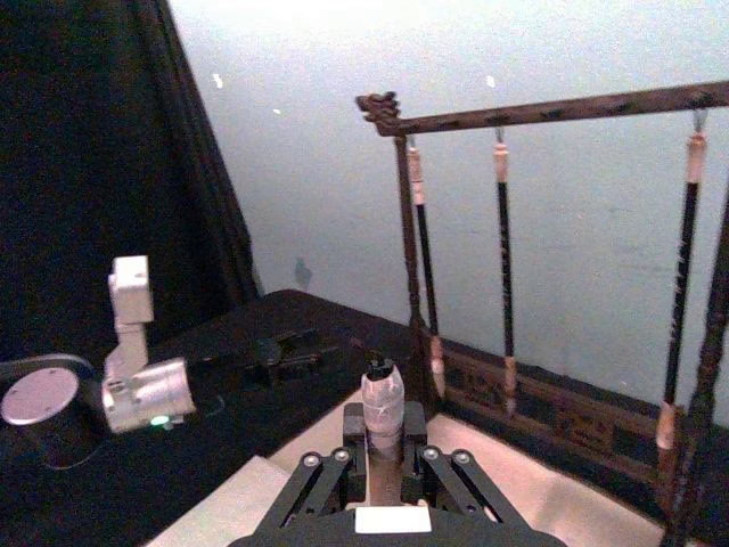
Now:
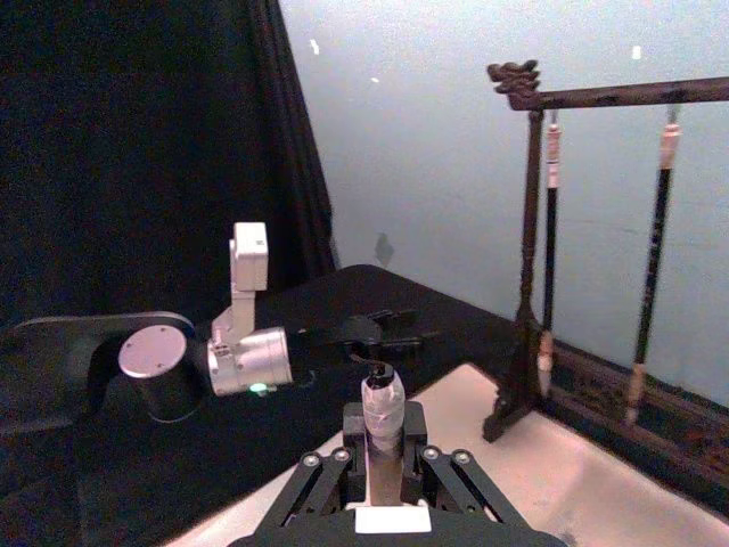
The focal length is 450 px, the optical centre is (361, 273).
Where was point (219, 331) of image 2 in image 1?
[112, 367]
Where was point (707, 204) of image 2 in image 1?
[563, 210]
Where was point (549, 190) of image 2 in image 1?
[418, 207]
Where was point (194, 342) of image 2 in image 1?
[88, 381]
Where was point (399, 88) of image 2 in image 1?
[298, 117]
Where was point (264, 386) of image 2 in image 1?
[166, 418]
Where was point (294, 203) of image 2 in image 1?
[210, 234]
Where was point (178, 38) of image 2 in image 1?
[73, 75]
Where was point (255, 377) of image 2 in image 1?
[155, 410]
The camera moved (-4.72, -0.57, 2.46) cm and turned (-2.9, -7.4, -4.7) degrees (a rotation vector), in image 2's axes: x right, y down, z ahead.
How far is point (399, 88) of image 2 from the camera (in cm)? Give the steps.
Match in image 1: (298, 117)
Lens distortion: small
Corrected for the turn = (298, 117) rotated by (2.9, 7.4, 4.7) degrees = (370, 90)
Disparity in x = 370 - 399 = -29 px
Pixels from centre = 370 - 361 = 9 px
Depth = (focal length * move right - pixels from centre * move ahead) / disparity = (450 * (-4.72) - 9 * 2.46) / (-29) = (-2124 - 22.14) / (-29) = -2146.14 / (-29) = 74.0 cm
